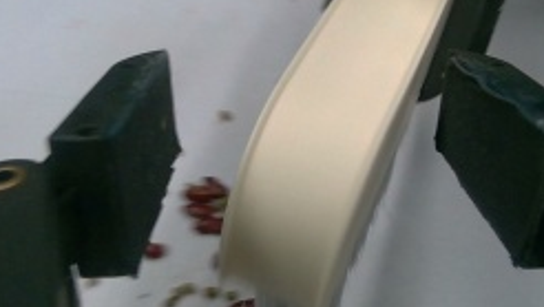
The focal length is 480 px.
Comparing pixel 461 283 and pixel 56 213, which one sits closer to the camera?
pixel 56 213

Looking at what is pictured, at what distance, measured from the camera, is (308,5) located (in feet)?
1.02

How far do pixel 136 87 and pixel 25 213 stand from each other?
0.101 ft

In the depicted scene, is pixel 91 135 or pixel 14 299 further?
pixel 91 135

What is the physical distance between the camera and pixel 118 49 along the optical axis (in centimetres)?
30.7

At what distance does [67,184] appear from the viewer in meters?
0.08

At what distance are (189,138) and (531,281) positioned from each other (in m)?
0.17

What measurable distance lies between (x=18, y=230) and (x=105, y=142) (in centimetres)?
1.7

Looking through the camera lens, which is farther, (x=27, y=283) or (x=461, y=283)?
(x=461, y=283)

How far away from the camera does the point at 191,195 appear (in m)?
0.24

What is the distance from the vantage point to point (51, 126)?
0.907ft

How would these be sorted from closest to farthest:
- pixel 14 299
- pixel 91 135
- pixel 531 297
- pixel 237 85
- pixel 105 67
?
pixel 14 299 < pixel 91 135 < pixel 531 297 < pixel 237 85 < pixel 105 67

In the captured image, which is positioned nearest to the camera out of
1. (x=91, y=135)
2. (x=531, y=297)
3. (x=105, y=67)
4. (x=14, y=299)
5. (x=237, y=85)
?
(x=14, y=299)

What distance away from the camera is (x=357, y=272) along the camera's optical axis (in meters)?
0.21

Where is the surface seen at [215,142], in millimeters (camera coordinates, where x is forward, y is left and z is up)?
(257, 30, 6)

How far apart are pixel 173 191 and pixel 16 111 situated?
0.12 metres

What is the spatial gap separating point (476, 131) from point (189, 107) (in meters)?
0.20

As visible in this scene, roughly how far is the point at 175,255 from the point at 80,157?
0.16 meters

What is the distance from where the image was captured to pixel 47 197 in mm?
71

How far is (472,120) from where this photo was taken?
0.09 meters

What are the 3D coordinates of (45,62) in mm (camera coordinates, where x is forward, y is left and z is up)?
(307, 145, 59)

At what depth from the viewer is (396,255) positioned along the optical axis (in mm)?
213

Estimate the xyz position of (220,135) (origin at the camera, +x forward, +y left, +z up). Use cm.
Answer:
(25.9, 2.8, 1.0)
